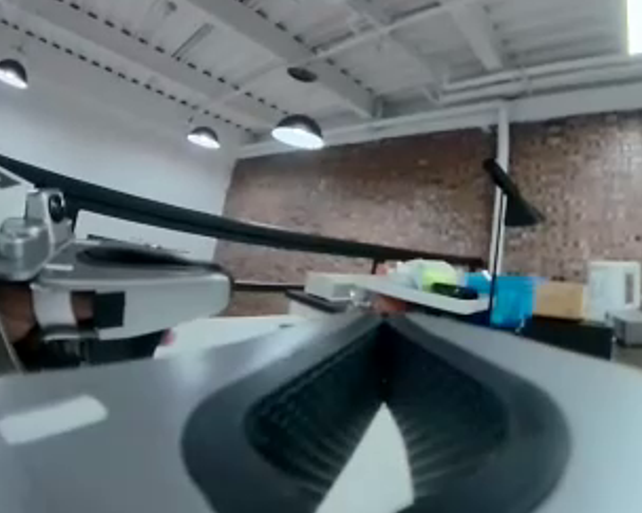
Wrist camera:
Estimate the distance between the camera and pixel <252, 5>. Answer in metres. Format: JSON
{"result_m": 2.47}

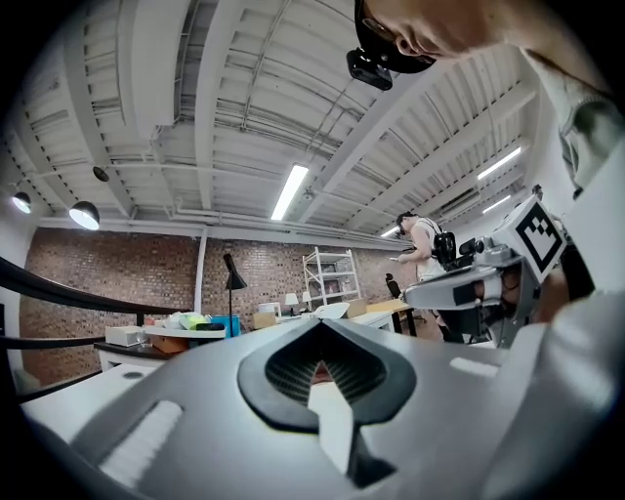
Estimate the distance between the camera and pixel <386, 119>. Answer in metres. Format: JSON
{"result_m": 1.37}

